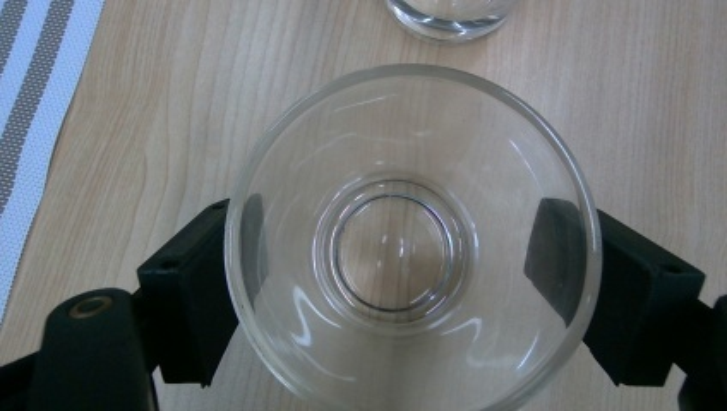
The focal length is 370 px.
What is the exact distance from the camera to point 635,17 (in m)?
0.17

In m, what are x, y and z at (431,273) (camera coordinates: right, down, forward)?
(0.028, 0.028, 0.151)

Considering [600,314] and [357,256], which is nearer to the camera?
[600,314]

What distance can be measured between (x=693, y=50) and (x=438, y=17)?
0.11 m

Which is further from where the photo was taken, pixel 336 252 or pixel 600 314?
pixel 336 252

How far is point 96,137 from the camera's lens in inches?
6.62

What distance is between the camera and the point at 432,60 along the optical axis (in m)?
0.17

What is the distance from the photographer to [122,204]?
0.535 feet

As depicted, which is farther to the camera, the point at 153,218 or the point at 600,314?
the point at 153,218

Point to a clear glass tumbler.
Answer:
[412,360]

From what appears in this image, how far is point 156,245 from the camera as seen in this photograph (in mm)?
160

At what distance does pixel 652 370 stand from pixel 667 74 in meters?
0.15

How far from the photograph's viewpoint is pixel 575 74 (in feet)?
0.54

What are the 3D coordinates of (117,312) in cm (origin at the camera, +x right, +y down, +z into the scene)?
(-4.1, 1.8, 6.2)

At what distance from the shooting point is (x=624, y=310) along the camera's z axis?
71 millimetres

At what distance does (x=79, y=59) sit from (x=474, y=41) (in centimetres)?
18.4

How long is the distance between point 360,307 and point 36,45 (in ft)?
0.64

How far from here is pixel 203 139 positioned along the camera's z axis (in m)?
0.17
